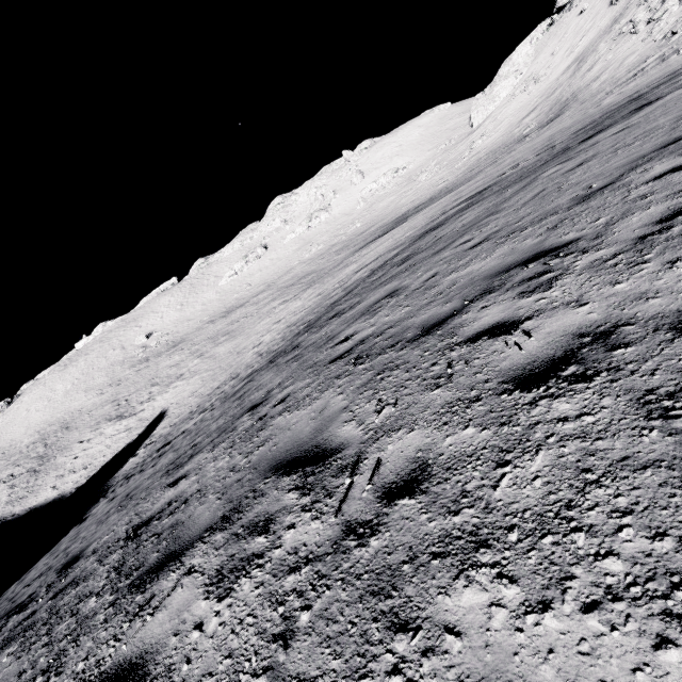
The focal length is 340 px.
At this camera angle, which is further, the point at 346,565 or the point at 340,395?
the point at 340,395

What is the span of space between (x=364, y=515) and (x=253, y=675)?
101 cm

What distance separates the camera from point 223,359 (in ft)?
107

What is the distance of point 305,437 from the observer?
13.1ft

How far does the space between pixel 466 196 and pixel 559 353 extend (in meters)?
18.7

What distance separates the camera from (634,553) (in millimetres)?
1349

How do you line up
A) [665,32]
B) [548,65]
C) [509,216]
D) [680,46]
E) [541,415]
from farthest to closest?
[548,65]
[665,32]
[680,46]
[509,216]
[541,415]

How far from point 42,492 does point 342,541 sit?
126 feet

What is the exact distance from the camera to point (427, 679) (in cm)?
139

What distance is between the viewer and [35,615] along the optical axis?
4.71 m

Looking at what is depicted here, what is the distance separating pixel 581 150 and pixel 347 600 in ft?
45.0

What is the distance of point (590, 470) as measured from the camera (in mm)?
1723

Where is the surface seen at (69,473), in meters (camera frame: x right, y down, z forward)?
(-23.70, 11.59, 29.80)

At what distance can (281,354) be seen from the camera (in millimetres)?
13312

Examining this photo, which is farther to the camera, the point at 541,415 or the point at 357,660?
the point at 541,415

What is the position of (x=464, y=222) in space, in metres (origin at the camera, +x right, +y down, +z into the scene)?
(4.40, -4.25, 12.20)

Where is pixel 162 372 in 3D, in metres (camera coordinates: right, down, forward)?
(-22.25, 3.92, 42.50)

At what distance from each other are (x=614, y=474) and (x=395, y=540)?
47.0 inches

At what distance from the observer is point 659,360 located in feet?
6.91

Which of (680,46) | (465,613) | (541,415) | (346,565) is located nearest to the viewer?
(465,613)

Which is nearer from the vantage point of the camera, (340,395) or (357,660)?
(357,660)

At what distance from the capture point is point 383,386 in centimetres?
386

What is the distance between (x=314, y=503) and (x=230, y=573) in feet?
2.65
